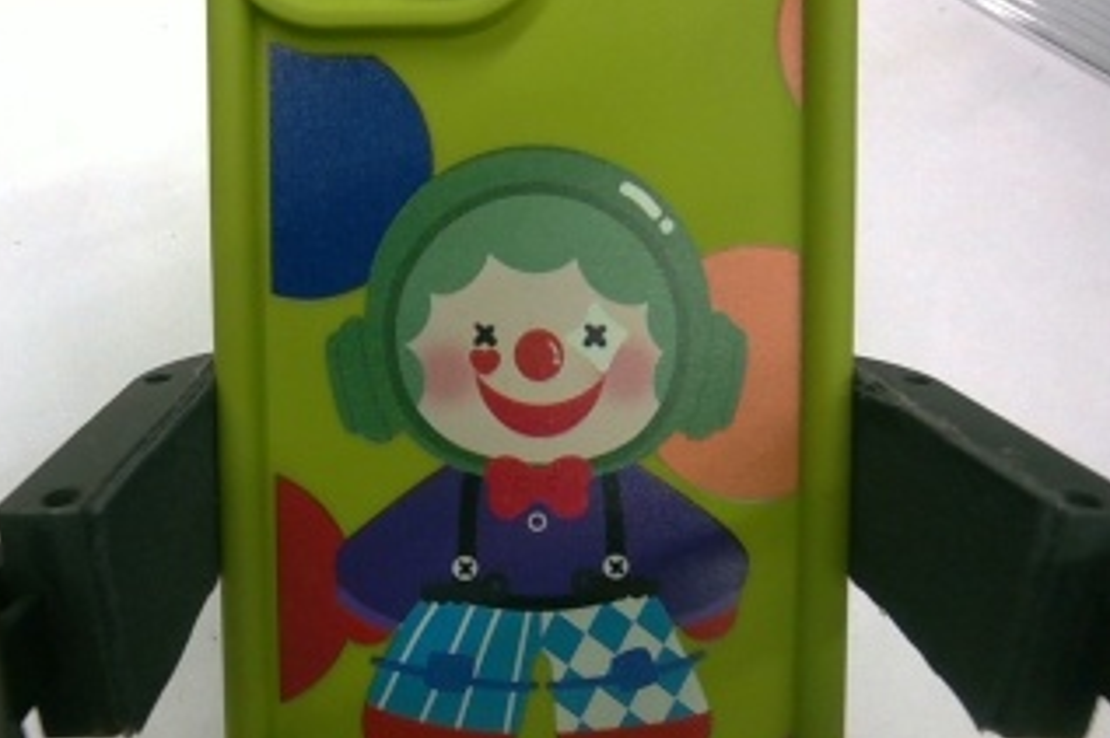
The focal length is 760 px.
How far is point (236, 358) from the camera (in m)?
0.083
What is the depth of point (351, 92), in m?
0.079
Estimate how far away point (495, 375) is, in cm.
8.3
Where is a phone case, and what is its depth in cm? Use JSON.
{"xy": [530, 134], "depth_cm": 7.9}
